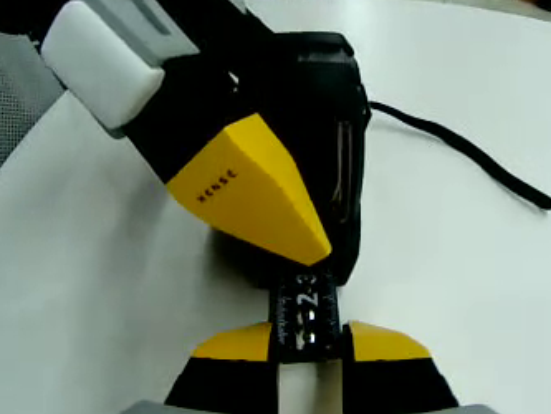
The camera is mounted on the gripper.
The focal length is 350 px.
Query: Which is farther out, the blade at [305, 307] or the surface at [474, 272]?
Result: The surface at [474, 272] sits farther back.
Query: Identify whichever of the surface at [297, 332] and the surface at [409, 156] lies farther from the camera.
Result: I think the surface at [409, 156].
Query: Has the surface at [507, 259] got more than 360 mm of space between it and the camera? Write 1 for yes and 0 for no.
Result: 0
Query: Quick one: depth of the surface at [20, 118] in millimetres?
Result: Roughly 261 mm from the viewpoint.
Query: For this image, determine the depth of the surface at [187, 37]. (Unit: millimetres)
Result: It's 101 mm away.
